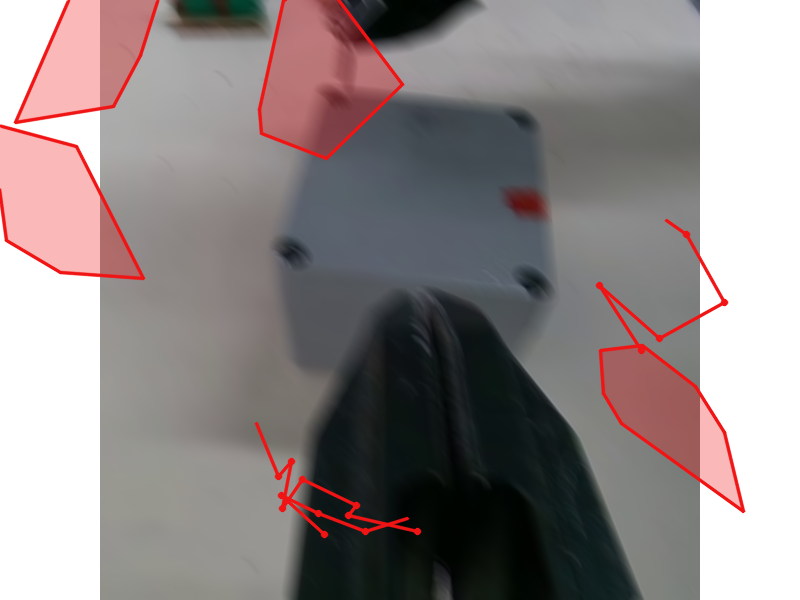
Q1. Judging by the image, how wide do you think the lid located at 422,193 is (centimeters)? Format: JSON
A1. {"value_cm": 6.9}

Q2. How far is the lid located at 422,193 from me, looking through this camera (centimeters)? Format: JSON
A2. {"value_cm": 15.3}

